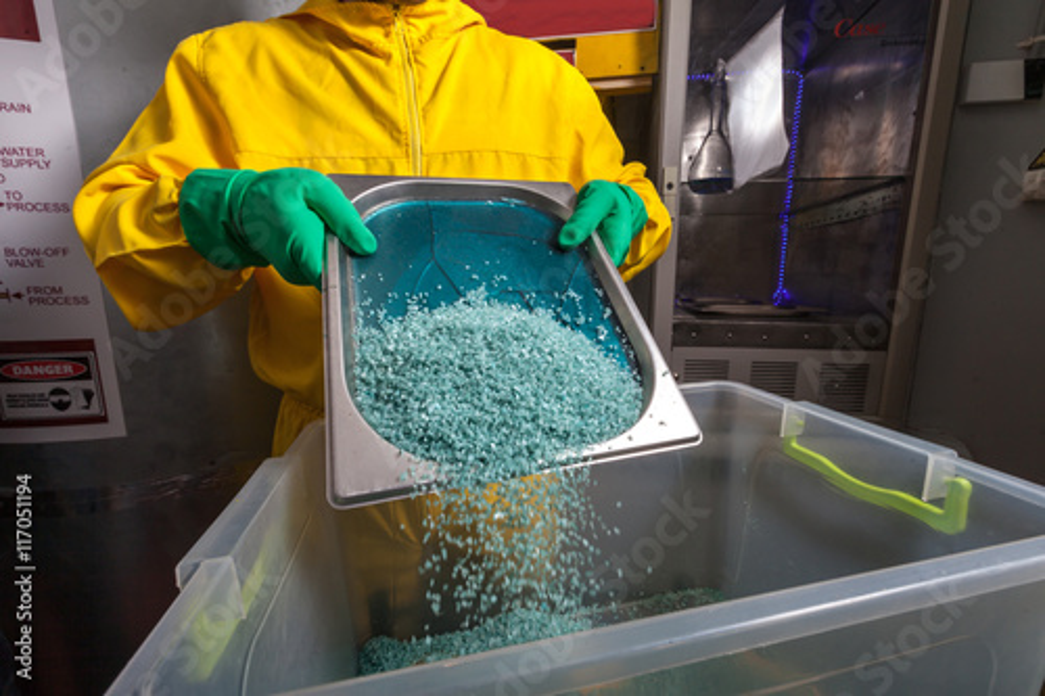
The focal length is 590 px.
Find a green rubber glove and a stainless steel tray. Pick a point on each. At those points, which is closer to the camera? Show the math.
Green rubber glove: at (270, 220), depth ≈ 47.8 cm
Stainless steel tray: at (450, 281), depth ≈ 52.9 cm
Compare the depths: 47.8 < 52.9
Closer: green rubber glove
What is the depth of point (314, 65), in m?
0.606
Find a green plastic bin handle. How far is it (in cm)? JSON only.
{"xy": [889, 496], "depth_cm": 50.4}
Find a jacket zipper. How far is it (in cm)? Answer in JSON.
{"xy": [410, 95], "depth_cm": 61.8}
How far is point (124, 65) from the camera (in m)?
0.685
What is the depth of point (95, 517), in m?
0.749
